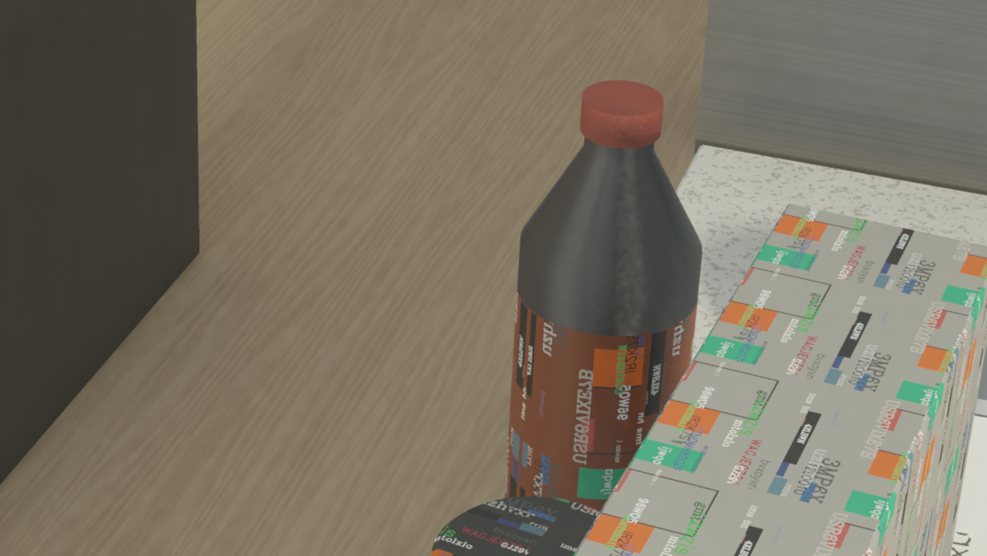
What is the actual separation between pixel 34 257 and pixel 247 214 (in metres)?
0.518

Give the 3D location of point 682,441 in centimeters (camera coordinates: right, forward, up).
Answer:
(4.3, 57.4, -3.7)

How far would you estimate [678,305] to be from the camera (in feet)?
3.059

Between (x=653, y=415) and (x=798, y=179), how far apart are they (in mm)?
379

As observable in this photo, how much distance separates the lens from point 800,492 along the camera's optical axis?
559 mm

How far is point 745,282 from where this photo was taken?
2.096ft

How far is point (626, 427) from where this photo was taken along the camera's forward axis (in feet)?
3.109

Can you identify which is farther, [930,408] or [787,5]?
[787,5]

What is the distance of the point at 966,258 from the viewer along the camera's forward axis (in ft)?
2.150

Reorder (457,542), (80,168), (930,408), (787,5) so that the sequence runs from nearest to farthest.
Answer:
(930,408), (457,542), (787,5), (80,168)

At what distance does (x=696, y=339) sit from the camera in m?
1.159

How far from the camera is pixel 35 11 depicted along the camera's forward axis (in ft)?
7.152

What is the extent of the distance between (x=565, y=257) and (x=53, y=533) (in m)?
1.406

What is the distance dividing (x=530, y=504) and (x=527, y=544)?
2.2 centimetres

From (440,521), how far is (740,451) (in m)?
1.727

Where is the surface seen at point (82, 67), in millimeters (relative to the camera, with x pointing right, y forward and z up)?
(-376, 2299, 193)

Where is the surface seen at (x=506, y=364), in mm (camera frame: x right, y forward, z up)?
(13, 2525, -87)

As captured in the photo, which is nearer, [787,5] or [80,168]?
[787,5]

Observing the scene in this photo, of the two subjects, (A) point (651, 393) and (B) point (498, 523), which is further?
(A) point (651, 393)

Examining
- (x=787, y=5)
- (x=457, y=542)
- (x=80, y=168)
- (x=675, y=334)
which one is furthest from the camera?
(x=80, y=168)

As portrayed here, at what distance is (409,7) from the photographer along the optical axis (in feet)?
10.746

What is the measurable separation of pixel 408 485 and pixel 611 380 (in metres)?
1.410

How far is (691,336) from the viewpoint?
952mm
